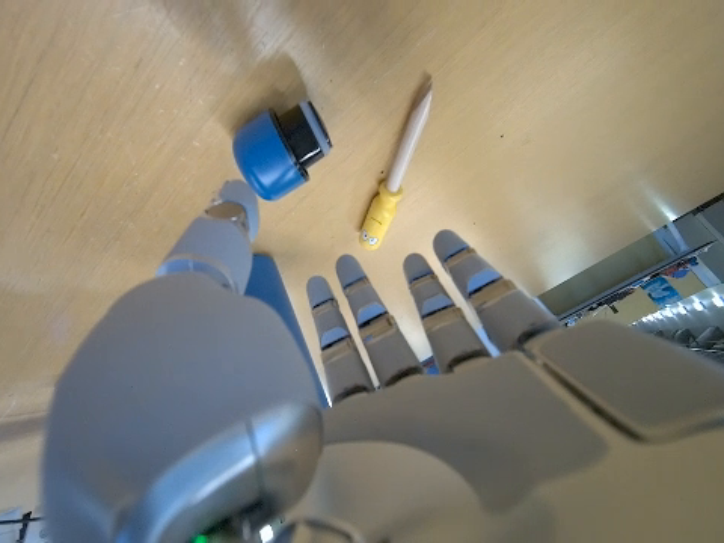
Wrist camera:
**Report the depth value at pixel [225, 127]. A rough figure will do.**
196 millimeters, roughly.

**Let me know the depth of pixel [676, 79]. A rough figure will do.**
It's roughly 434 millimeters from the lens.

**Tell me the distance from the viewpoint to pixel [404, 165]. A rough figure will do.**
Roughly 289 millimeters from the viewpoint.

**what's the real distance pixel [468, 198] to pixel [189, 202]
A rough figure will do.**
Approximately 326 millimeters.

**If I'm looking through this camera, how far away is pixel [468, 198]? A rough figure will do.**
That's 433 millimeters.

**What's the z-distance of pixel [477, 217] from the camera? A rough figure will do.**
500 millimeters, roughly.

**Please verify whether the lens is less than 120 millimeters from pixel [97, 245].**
no

